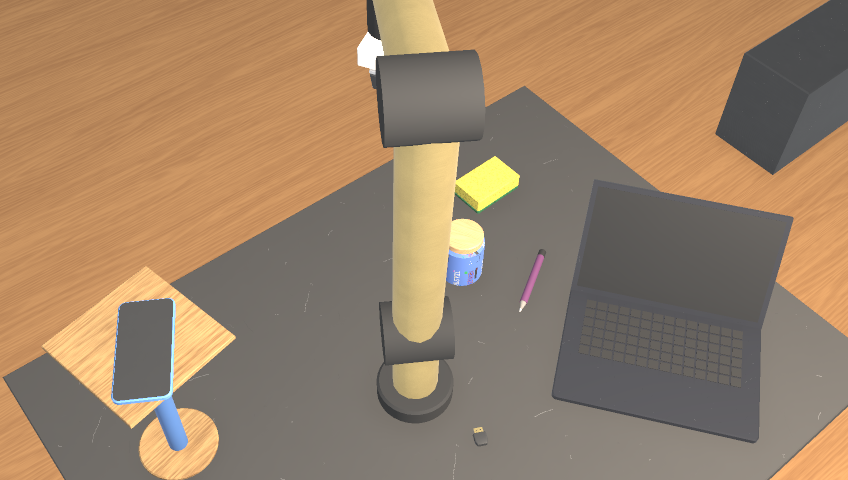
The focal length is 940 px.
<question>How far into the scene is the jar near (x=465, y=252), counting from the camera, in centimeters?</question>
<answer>around 156 cm</answer>
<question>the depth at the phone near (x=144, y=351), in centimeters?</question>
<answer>around 119 cm</answer>
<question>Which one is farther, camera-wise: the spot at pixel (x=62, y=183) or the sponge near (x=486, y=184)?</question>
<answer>the spot at pixel (x=62, y=183)</answer>
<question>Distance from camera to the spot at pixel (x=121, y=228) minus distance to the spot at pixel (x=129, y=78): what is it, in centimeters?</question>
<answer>around -42 cm</answer>
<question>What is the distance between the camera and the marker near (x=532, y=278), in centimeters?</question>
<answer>around 163 cm</answer>
